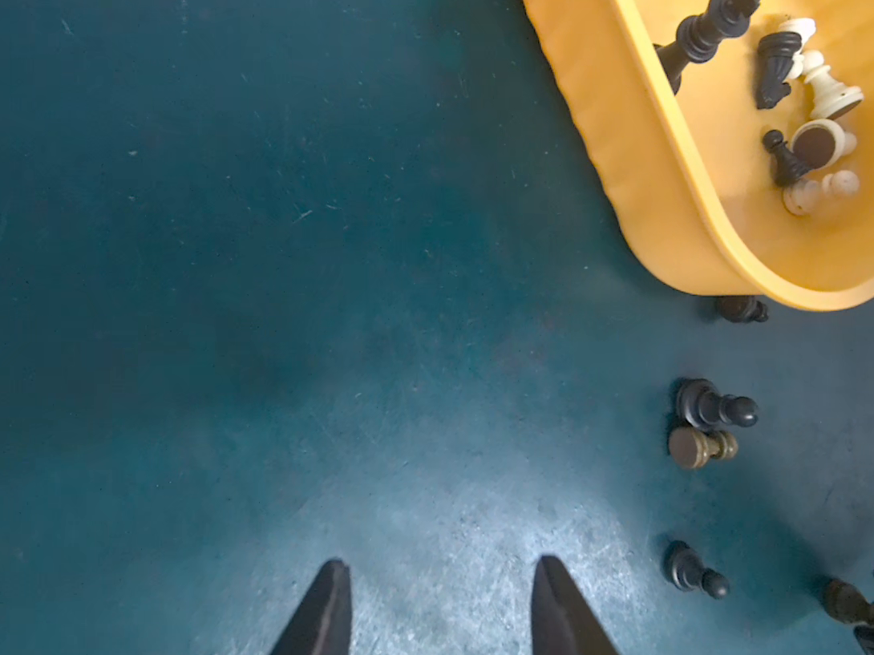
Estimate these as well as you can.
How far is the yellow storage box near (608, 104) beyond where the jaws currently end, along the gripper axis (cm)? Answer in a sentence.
Moving straight along its axis, the tool tip reaches the level of the yellow storage box after 14.7 centimeters.
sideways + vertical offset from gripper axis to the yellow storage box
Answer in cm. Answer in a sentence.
Getting the TCP in line with the yellow storage box takes 6.3 centimeters to the right and 5.7 centimeters up.
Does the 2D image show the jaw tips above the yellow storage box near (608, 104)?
No.
